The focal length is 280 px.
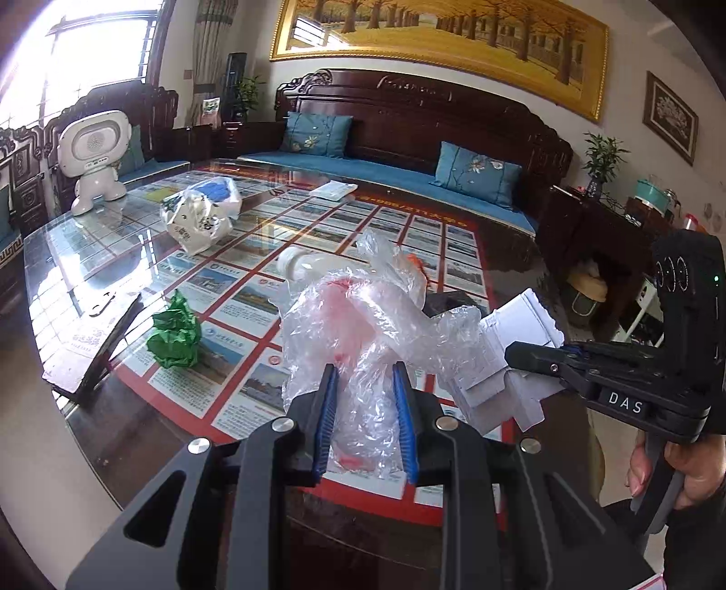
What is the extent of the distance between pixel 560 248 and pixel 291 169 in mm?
1214

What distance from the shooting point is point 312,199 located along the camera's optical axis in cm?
63.3

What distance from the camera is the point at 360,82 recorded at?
4.757 ft

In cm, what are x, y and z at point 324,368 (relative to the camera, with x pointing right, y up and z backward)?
(-1.7, -2.7, -11.3)

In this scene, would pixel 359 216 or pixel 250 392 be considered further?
pixel 359 216

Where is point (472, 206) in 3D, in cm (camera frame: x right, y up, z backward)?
(51.3, 46.2, -120.8)

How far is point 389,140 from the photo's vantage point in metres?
1.60

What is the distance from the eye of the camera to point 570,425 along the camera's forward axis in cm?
22.3

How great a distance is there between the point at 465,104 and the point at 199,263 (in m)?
1.73

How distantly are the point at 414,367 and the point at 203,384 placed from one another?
19.0cm

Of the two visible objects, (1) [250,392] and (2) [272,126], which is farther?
(2) [272,126]

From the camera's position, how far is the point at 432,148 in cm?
152.4

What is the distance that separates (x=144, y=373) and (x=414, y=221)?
58.6cm

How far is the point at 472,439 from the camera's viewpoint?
6.9cm

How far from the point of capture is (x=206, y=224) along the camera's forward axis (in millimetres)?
367

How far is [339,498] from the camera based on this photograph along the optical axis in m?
0.16

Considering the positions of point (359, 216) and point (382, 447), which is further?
point (359, 216)
